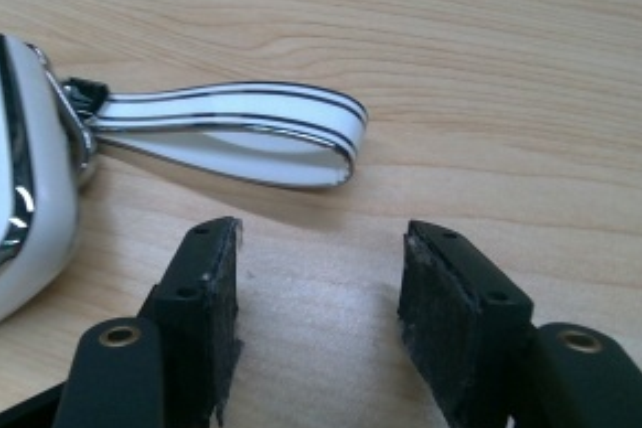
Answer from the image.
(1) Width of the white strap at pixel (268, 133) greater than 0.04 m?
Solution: no
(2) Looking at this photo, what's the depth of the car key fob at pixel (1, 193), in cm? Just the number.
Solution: 9.5
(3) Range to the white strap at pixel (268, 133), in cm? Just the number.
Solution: 11.3
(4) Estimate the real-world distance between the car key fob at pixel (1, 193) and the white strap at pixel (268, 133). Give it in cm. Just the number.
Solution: 5.8
